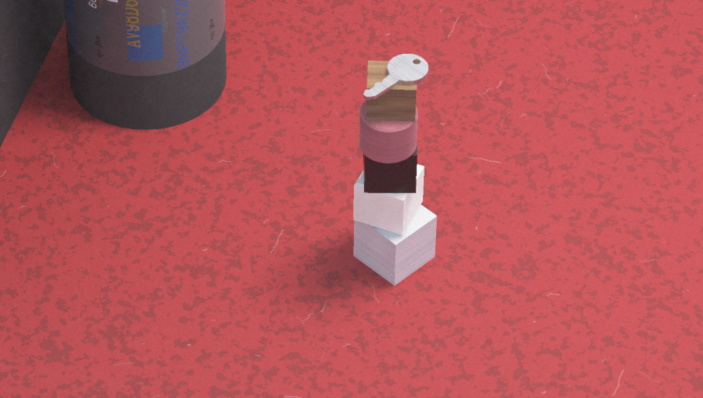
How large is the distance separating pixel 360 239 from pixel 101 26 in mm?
181

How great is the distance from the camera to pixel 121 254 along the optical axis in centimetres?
142.7

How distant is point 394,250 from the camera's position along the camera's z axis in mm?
1396

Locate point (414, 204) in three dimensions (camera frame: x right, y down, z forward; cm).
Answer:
(3.3, 0.3, 140.0)

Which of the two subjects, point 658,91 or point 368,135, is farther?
point 658,91

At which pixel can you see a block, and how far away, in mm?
(390, 100), 1335 mm

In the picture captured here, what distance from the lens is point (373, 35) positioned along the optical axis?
155.4 centimetres

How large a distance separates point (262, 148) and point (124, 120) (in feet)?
0.255

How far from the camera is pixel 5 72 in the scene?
4.815ft

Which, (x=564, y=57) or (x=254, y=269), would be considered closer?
(x=254, y=269)

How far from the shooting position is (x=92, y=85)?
1.485m

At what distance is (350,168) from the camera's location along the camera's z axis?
1.475m

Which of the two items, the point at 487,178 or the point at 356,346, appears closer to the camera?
the point at 356,346

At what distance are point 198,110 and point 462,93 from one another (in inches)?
5.83

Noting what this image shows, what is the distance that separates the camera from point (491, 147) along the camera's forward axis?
148.9 cm

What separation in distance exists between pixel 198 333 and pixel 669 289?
24.6 cm

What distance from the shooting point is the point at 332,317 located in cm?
139.7

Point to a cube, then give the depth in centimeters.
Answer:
[396, 247], 139.4 centimeters

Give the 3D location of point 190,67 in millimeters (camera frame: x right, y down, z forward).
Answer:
(-88, -71, 1474)
